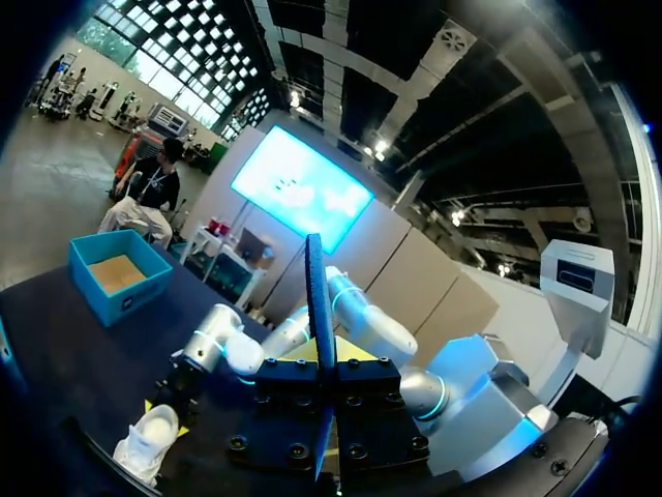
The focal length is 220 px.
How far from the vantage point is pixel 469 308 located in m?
2.118

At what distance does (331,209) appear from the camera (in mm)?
1768

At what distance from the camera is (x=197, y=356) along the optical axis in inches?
16.08

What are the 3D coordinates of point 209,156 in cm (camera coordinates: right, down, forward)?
(-361.3, -290.6, 542.3)

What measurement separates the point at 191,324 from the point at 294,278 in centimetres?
159.2

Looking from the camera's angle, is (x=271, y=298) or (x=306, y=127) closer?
(x=271, y=298)

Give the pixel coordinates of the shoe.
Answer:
(148, 442)

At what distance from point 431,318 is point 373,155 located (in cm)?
580.9

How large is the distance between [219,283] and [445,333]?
98.78 inches

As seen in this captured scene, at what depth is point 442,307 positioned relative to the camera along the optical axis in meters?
2.153

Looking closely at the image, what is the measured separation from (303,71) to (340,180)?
18.597ft

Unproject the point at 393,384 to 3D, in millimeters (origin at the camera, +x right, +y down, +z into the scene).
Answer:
(26, 52, 74)

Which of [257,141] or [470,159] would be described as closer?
[257,141]

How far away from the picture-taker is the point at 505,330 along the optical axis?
177.2 cm

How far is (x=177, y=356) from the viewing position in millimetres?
411

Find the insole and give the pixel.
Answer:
(319,300)

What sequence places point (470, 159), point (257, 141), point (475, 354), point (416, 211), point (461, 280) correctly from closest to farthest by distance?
point (475, 354), point (461, 280), point (257, 141), point (470, 159), point (416, 211)

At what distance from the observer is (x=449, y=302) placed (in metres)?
2.141

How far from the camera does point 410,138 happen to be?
5145 mm
